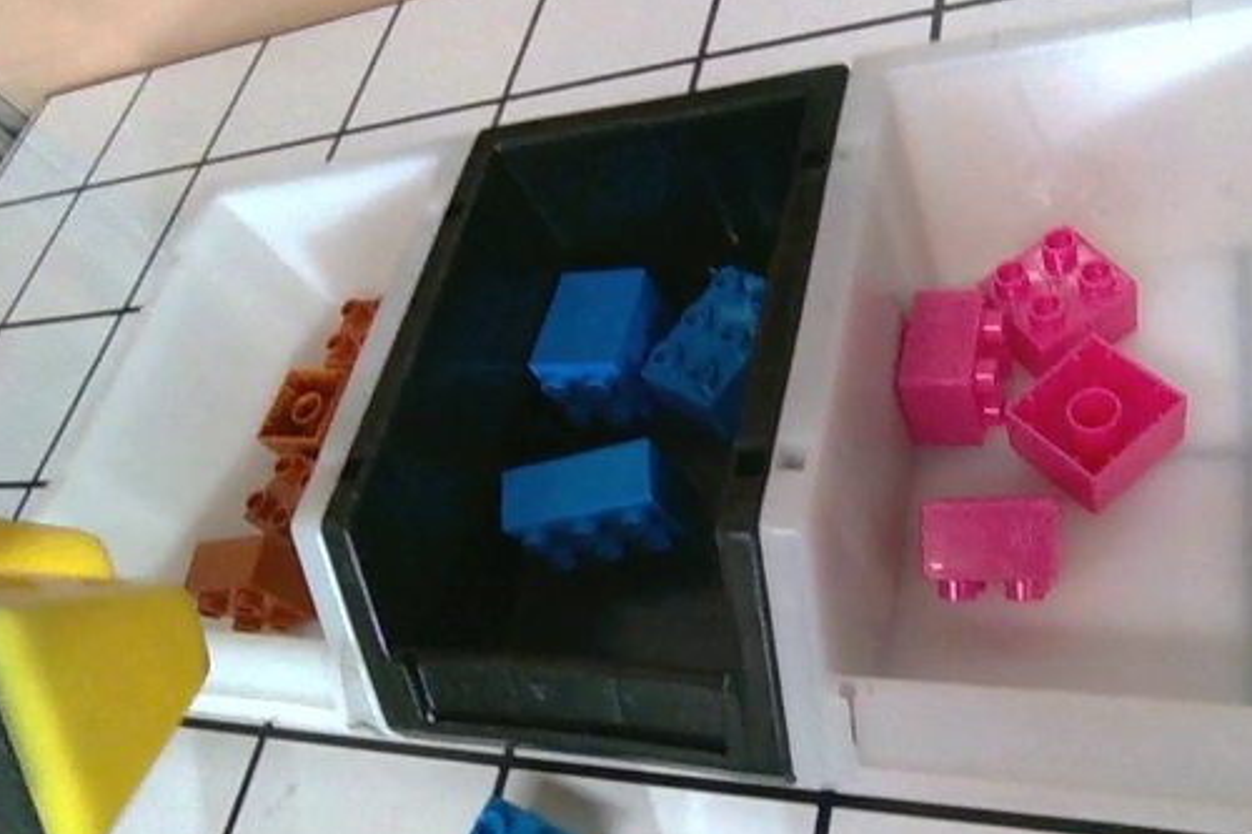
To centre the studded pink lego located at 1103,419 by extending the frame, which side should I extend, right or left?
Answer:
right
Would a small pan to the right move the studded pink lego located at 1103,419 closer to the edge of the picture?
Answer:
no
